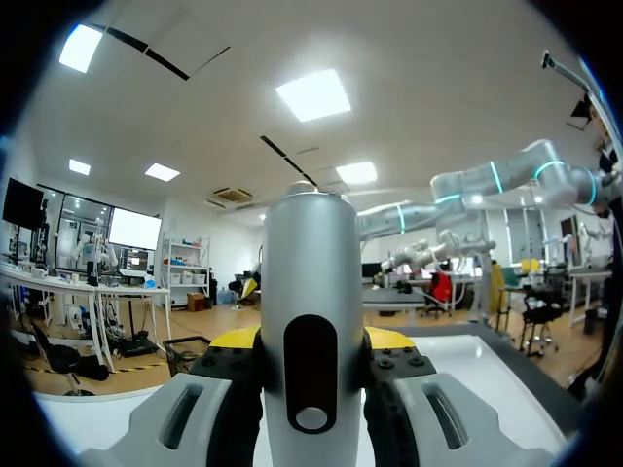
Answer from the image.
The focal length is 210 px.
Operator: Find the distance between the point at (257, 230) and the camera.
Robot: 6.168 meters.
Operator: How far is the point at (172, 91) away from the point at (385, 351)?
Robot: 2.512 meters.
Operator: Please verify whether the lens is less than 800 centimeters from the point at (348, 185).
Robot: Yes.
